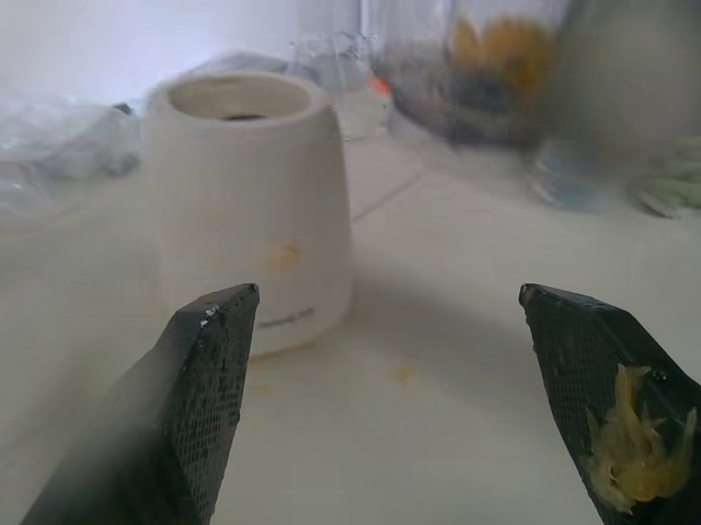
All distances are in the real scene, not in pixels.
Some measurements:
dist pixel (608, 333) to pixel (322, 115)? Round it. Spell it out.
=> nineteen centimetres
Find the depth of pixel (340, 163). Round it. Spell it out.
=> twenty-six centimetres
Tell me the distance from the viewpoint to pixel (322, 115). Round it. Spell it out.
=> twenty-three centimetres
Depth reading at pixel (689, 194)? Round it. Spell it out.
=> forty-five centimetres
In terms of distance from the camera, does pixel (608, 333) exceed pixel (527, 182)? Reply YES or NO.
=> NO
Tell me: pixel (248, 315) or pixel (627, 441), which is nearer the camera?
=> pixel (627, 441)
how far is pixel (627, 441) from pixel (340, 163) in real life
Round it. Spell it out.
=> twenty-two centimetres
